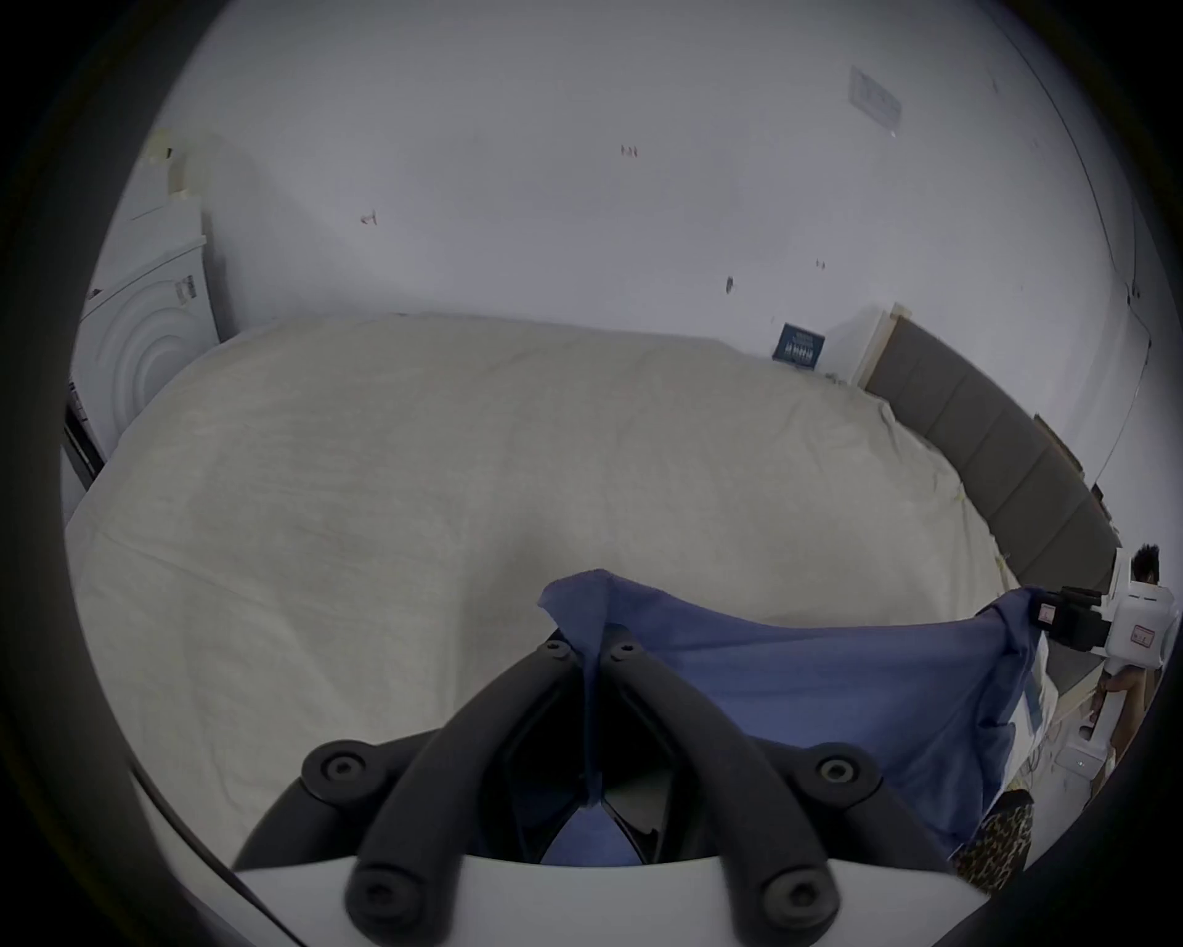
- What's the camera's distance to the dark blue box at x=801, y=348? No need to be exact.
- Its depth is about 94cm.
